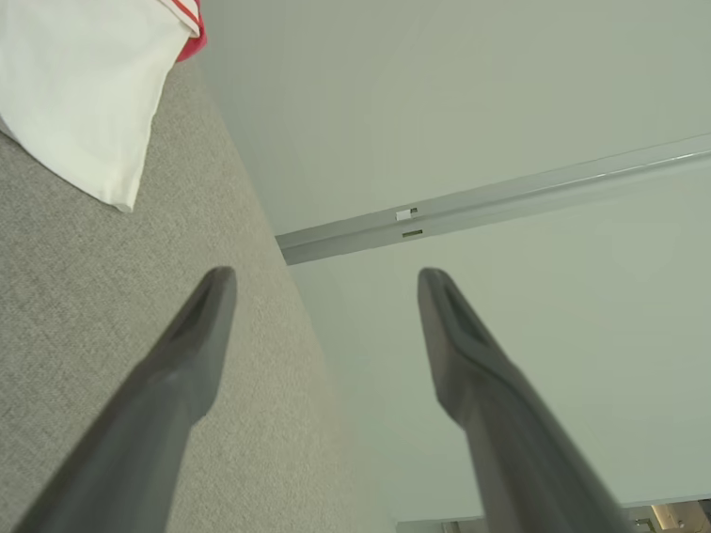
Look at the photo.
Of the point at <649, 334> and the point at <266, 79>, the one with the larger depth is the point at <649, 334>.
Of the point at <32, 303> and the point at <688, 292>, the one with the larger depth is the point at <688, 292>.
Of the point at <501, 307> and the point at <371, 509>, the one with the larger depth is the point at <501, 307>.
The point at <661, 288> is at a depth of 85.0 cm.
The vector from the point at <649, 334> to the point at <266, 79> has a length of 83.2 cm.
